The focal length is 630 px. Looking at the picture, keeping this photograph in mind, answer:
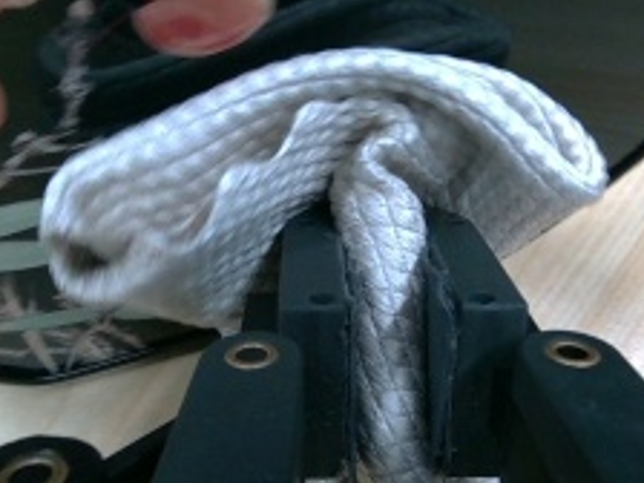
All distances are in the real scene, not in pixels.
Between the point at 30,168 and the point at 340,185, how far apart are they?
4.5cm

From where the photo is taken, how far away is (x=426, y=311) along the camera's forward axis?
0.298ft

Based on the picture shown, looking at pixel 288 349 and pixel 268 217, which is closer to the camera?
pixel 288 349

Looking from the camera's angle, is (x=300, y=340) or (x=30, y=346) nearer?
(x=300, y=340)

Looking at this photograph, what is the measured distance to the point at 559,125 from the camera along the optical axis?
0.095 m

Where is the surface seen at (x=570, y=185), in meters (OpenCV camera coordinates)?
(0.038, -0.009, 0.096)

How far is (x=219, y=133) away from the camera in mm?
85

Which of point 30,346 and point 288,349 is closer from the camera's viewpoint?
point 288,349

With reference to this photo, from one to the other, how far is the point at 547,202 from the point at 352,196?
0.104 feet

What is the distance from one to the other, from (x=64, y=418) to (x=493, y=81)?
0.330ft

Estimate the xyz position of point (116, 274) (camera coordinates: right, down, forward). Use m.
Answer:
(-0.029, 0.005, 0.089)

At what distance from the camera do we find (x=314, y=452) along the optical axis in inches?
3.25

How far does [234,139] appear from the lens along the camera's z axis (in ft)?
0.284

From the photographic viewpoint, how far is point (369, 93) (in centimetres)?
9.0

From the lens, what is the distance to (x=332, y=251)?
0.092 m

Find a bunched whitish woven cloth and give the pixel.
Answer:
(340,176)

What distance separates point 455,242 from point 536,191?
0.66 inches

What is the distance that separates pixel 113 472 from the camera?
0.065 metres
